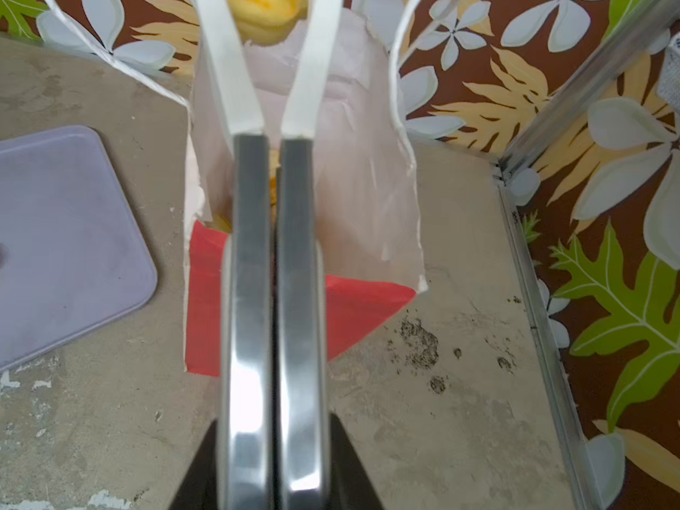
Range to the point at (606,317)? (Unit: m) 0.54 m.
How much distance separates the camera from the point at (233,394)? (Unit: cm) 6 cm.
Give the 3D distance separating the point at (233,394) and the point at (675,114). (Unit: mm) 621 mm.
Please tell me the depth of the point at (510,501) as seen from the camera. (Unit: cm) 42 cm.
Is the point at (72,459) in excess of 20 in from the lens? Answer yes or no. No.
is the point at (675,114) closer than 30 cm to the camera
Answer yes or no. No.
